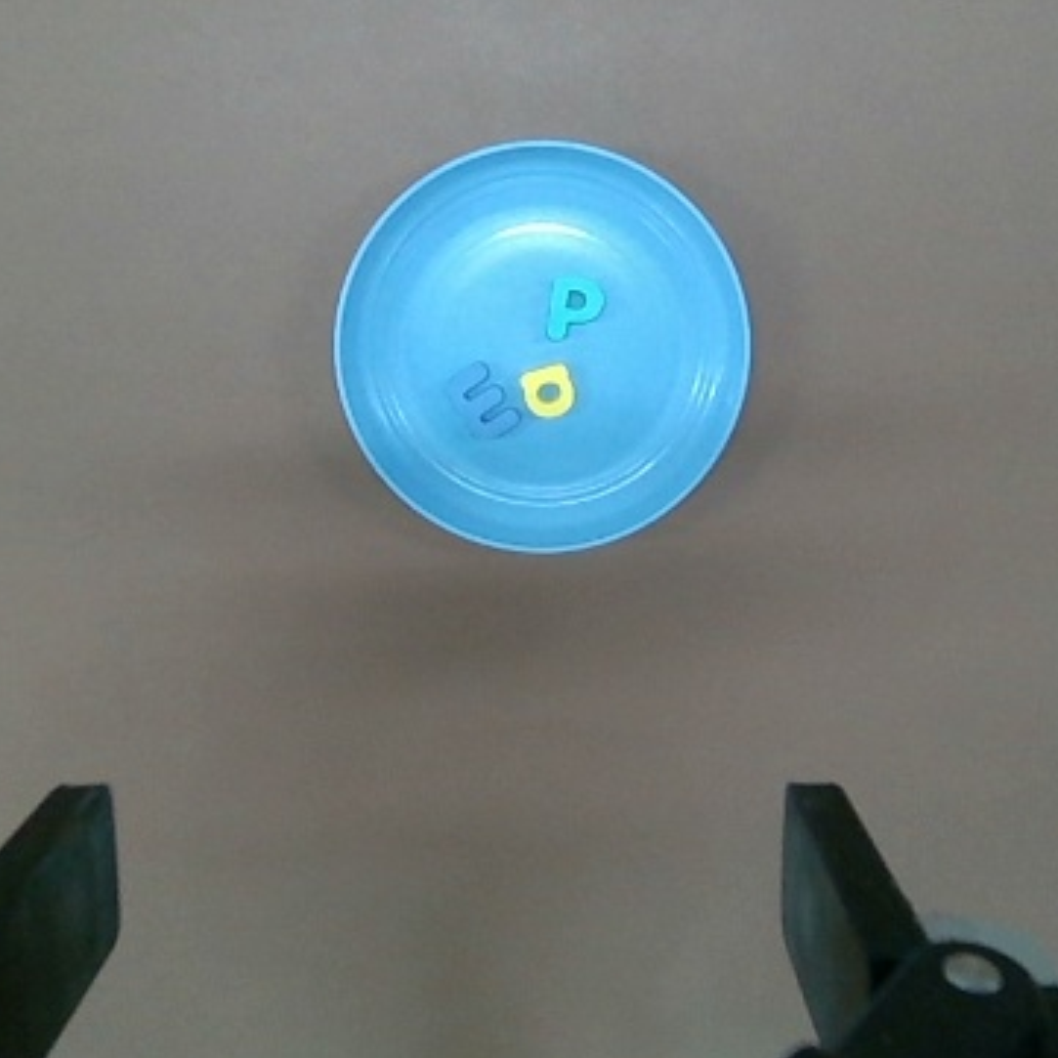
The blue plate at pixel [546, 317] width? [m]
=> Somewhere near 0.196 meters.
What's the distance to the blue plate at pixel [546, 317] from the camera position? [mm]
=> Somewhere near 555 millimeters.
